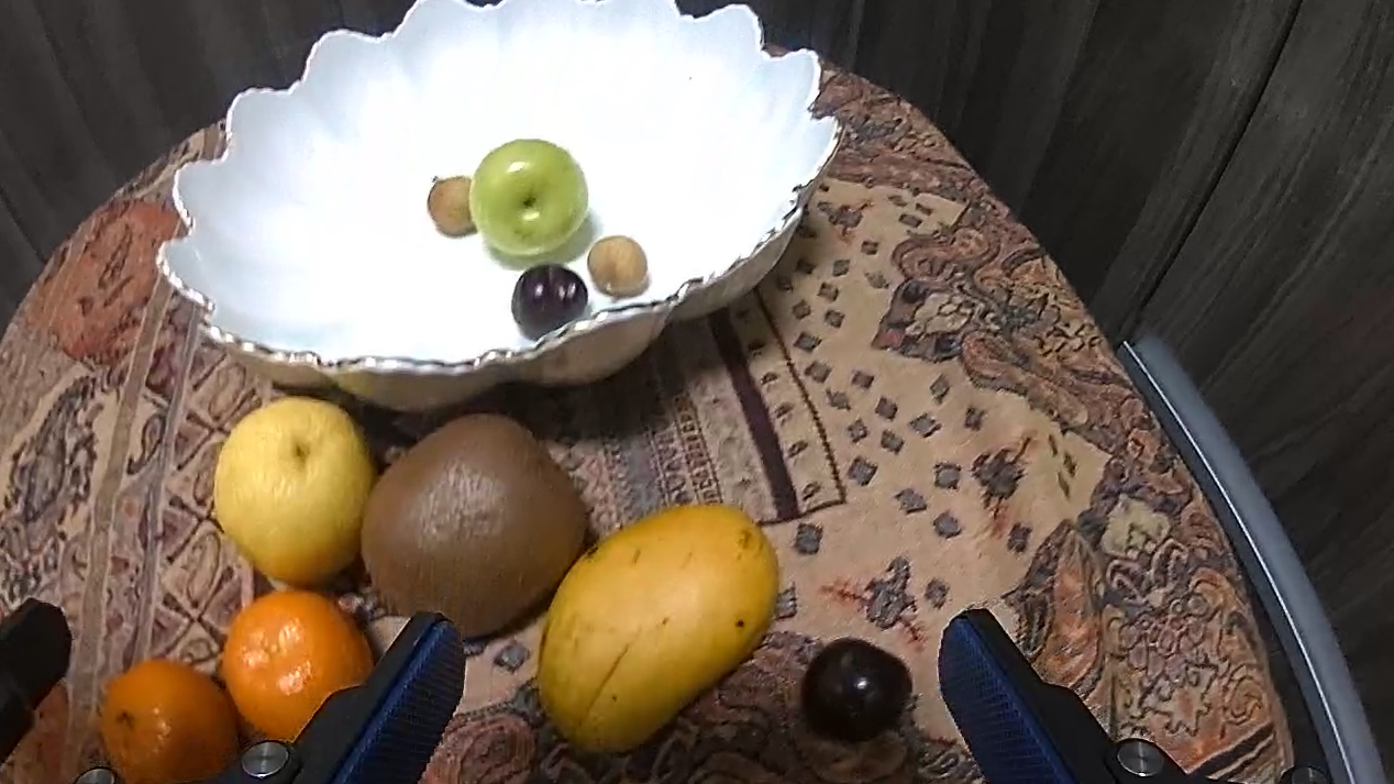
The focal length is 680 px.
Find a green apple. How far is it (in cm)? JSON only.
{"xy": [528, 186], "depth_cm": 23.8}
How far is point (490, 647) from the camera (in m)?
0.186
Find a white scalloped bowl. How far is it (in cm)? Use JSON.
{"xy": [314, 260], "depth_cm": 26.1}
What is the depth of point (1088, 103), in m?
0.320
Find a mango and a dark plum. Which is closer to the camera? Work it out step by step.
Mango: pixel (668, 603), depth ≈ 16.3 cm
Dark plum: pixel (546, 295), depth ≈ 22.7 cm
Comparison: 16.3 < 22.7
Closer to the camera: mango
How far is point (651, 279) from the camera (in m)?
0.259
